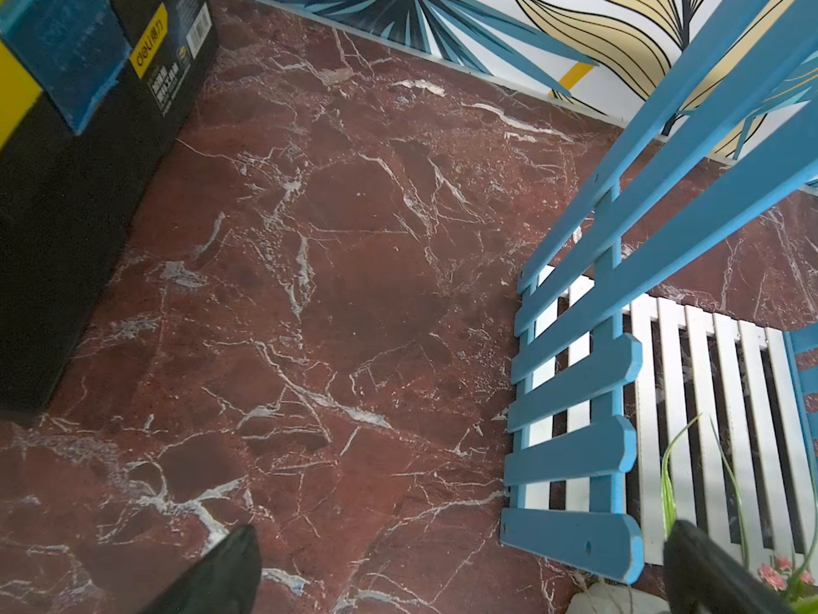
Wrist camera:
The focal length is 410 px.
1. Which side would I find the barcode at column 201, row 27 on relative to my fingers, left or right?
left
2. Estimate the vertical offset, in the tool frame, from the end-effector axis to the barcode at column 201, row 27. Give it in inches.
up 5.0 inches
3. how much left or right till im lined up with the yellow sticker at column 156, row 29
Give it in inches.
left 8.3 inches
4. What is the depth value of the barcode at column 201, row 27 in inches?
13.3 inches
5. To center the gripper's aim on the yellow sticker at column 156, row 29, which vertical direction in the camera picture?
up
6. Would moving the gripper 6 inches in its pointing direction leave it still before the yellow sticker at column 156, row 29? (yes/no)
yes
